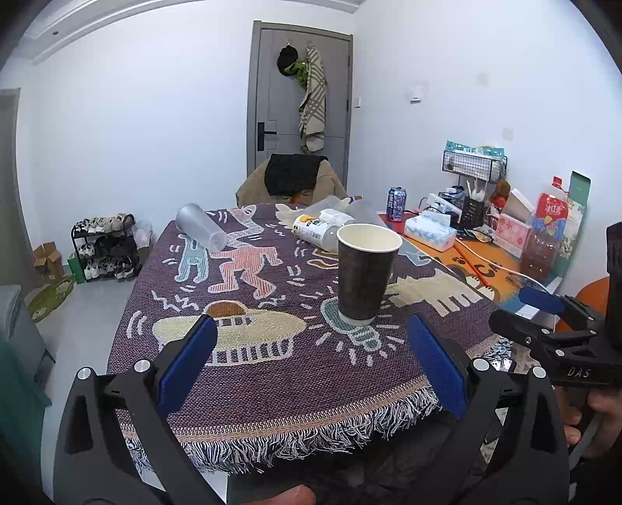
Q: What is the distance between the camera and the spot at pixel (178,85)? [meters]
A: It's roughly 1.330 meters from the lens.
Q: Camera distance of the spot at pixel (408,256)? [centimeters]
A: The camera is 56.2 centimeters from the spot at pixel (408,256).
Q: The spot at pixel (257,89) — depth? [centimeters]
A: I'd say 156.5 centimeters.
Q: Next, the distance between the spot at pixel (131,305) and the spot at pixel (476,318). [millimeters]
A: The distance is about 603 millimeters.
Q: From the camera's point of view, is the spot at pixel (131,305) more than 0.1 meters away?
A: yes
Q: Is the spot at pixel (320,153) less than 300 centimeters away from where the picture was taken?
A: yes
